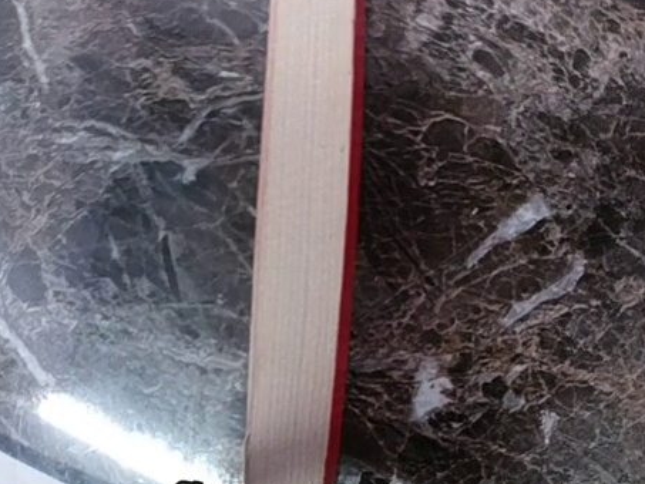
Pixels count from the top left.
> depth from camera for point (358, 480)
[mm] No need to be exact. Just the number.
108
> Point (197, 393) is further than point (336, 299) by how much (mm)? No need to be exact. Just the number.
21
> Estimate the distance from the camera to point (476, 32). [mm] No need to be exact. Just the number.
102
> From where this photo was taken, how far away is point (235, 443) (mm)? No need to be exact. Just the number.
115
